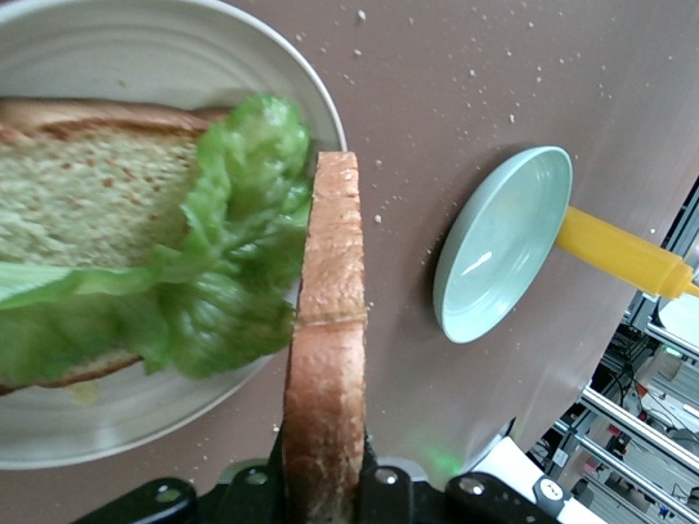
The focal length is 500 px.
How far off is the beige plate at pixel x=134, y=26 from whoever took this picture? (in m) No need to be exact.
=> 0.16 metres
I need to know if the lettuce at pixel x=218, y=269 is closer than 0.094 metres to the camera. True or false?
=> false
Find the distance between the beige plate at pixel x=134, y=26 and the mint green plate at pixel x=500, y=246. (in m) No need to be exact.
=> 0.40 metres
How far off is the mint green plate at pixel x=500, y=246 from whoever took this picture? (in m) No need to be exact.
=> 0.49 metres
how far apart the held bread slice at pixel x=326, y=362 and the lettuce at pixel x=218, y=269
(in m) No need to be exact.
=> 0.11 metres
